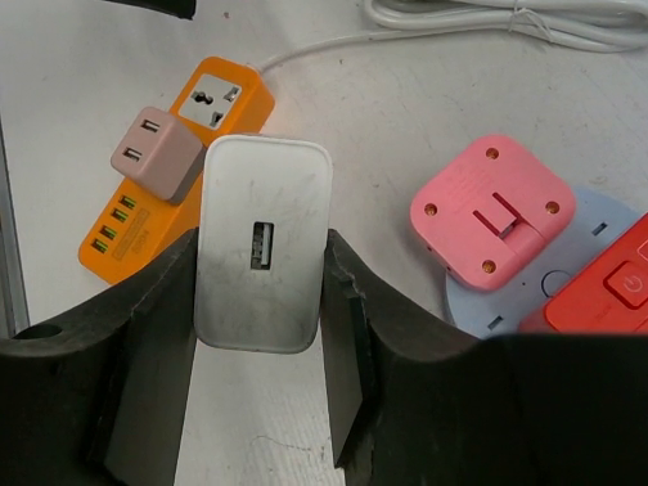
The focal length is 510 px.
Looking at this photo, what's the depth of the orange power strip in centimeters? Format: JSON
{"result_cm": 30.5}

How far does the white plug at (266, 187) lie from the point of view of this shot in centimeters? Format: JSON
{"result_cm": 12.3}

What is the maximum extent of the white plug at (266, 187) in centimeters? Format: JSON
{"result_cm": 5.3}

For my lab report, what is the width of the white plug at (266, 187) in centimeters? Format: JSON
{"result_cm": 3.1}

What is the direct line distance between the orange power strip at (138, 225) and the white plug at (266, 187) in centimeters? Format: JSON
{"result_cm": 20.2}

